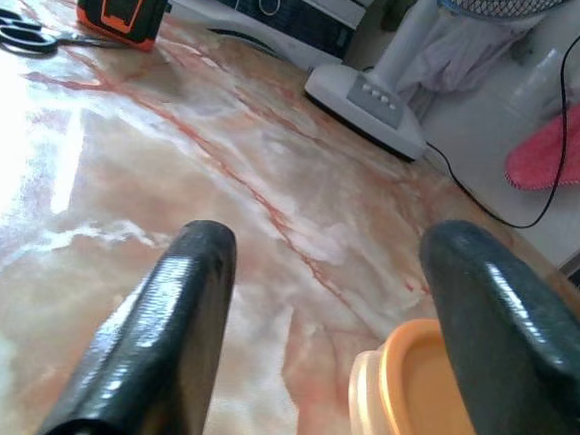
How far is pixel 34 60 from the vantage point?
33.9 cm

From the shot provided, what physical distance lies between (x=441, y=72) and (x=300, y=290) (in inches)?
30.21

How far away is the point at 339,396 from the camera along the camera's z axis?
0.732 feet

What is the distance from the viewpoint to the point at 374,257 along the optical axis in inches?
14.53

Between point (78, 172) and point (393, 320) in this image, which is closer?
point (78, 172)

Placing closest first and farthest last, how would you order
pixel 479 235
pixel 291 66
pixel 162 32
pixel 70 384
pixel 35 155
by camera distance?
pixel 70 384, pixel 479 235, pixel 35 155, pixel 162 32, pixel 291 66

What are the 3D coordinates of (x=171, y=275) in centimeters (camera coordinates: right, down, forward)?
(-2.1, 1.0, 7.4)

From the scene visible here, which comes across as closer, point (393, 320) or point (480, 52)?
point (393, 320)

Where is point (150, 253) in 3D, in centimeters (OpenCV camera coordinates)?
(-8.0, 2.1, 23.6)

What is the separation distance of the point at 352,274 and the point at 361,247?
4.6 centimetres

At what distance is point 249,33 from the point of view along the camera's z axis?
85.2 centimetres

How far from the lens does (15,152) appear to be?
24.6cm

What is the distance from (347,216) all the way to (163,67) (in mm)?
267

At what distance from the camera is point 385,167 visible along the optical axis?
0.595 metres

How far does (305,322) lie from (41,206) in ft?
0.540

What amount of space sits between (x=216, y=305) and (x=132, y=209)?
0.643ft

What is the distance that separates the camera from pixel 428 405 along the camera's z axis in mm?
178

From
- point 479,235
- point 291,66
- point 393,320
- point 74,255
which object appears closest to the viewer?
point 479,235

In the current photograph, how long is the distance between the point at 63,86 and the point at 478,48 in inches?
31.28

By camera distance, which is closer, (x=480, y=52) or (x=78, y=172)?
(x=78, y=172)

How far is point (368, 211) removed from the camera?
44.2 centimetres

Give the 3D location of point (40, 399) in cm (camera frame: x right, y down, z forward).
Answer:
(-9.3, 6.8, 15.2)

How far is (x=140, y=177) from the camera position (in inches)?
11.31
